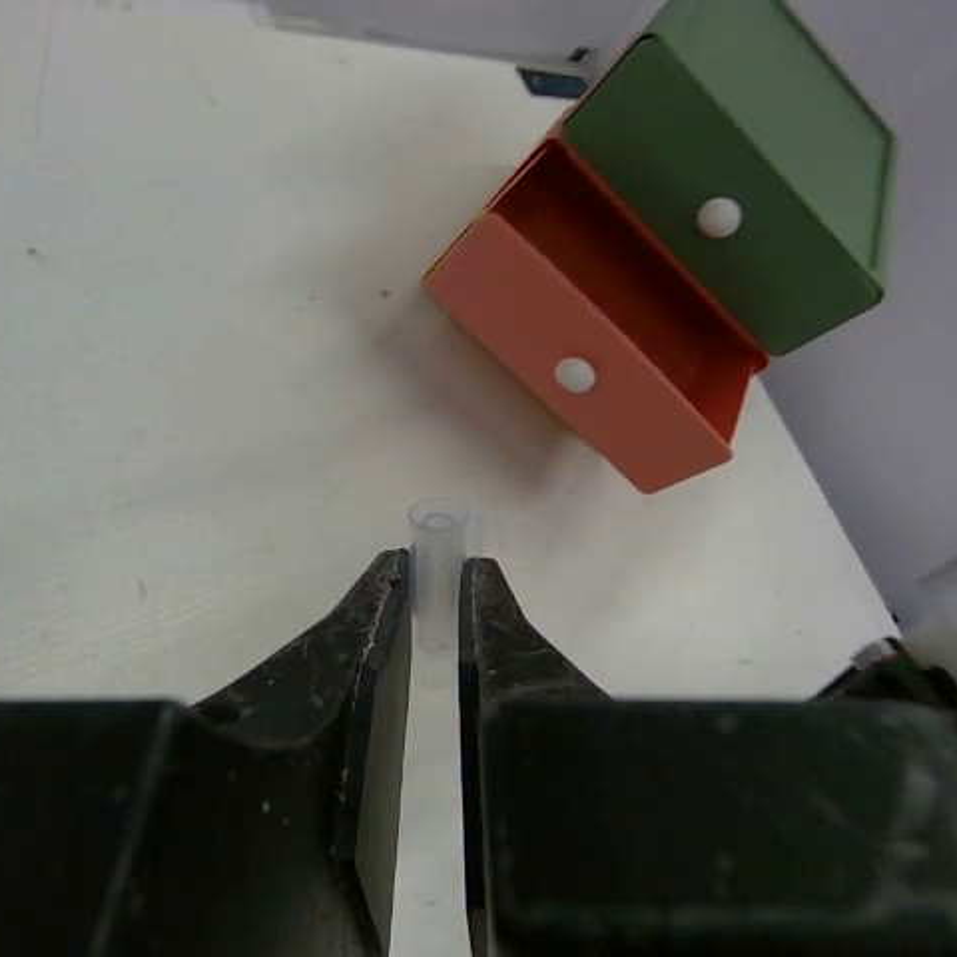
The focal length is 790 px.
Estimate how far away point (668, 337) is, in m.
0.531
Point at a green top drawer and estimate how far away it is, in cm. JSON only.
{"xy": [724, 104], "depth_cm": 38.5}
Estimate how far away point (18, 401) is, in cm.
35.7
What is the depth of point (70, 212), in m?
0.407
